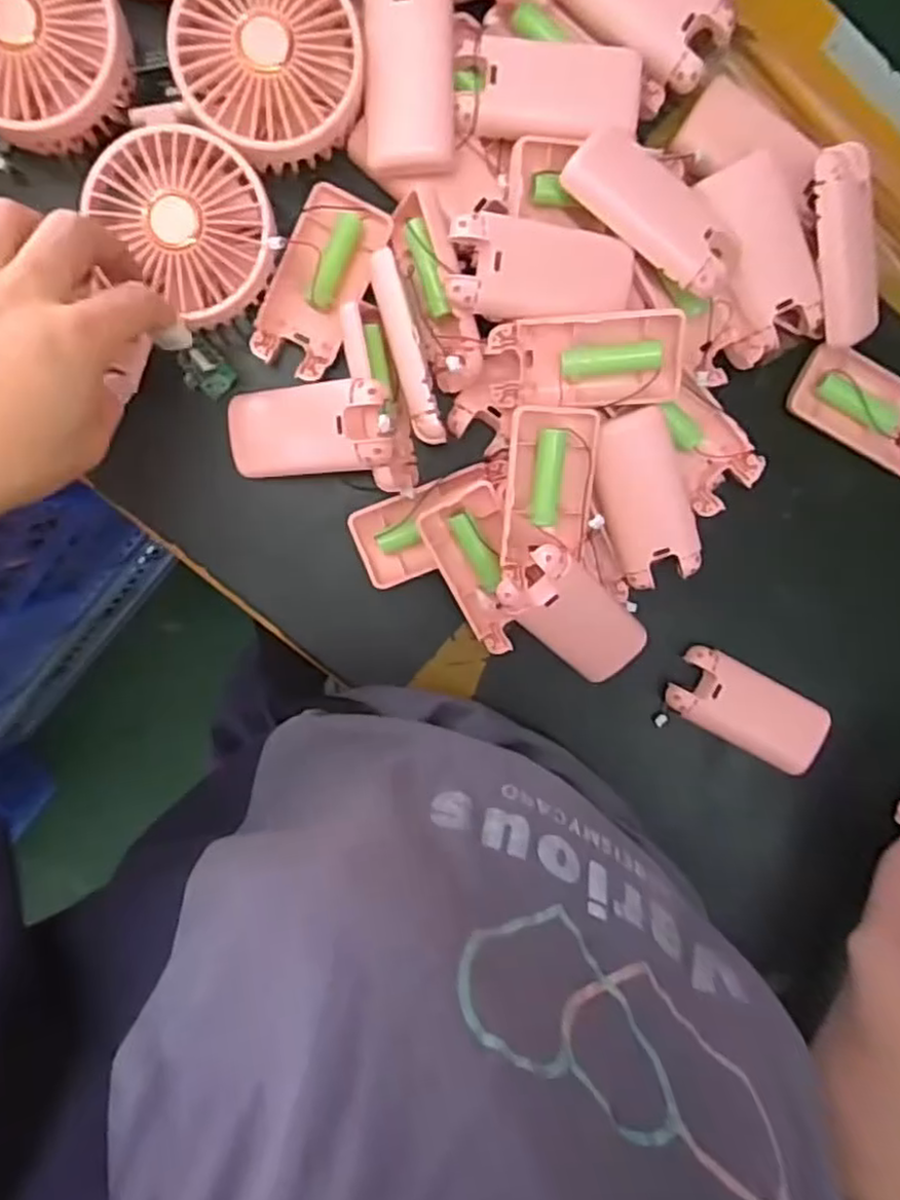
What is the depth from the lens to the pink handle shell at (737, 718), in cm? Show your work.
Edge pixels: (670, 684), (815, 761)
Real size parallel to the image plane: about 9.7 cm
Size in pixels = sqrt((815 - 670)^2 + (761 - 684)^2) = 164 px
Focal length: about 720 px
Depth = focal length * real size / size in pixels = 720 * 9.7 / 164 = 42.6 cm
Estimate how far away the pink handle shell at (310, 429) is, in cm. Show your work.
Edge pixels: (229, 443), (387, 426)
Real size parallel to the image plane: about 8.2 cm
Size in pixels = sqrt((387 - 229)^2 + (443 - 426)^2) = 159 px
Depth = focal length * real size / size in pixels = 720 * 8.2 / 159 = 37.1 cm
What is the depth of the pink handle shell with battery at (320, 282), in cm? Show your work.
Edge pixels: (344, 190), (268, 364)
Real size parallel to the image plane: about 10.2 cm
Size in pixels = sqrt((344 - 268)^2 + (364 - 190)^2) = 190 px
Depth = focal length * real size / size in pixels = 720 * 10.2 / 190 = 38.7 cm
